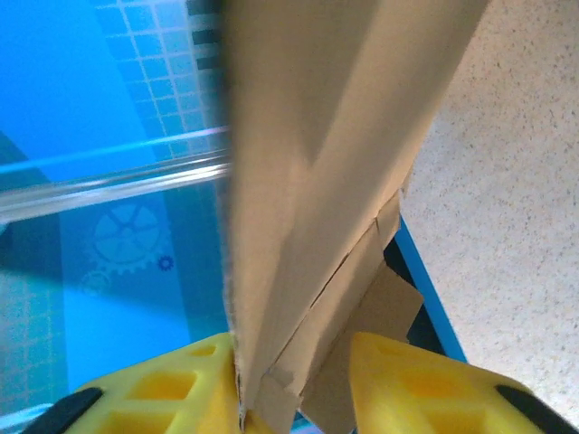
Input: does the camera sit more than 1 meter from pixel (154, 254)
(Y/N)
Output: N
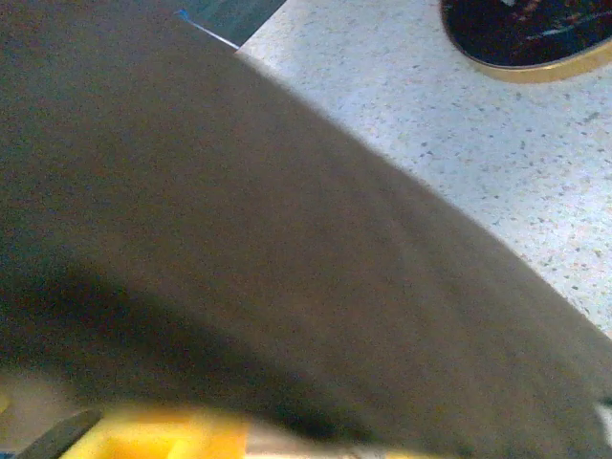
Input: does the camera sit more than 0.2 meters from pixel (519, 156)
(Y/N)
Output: Y
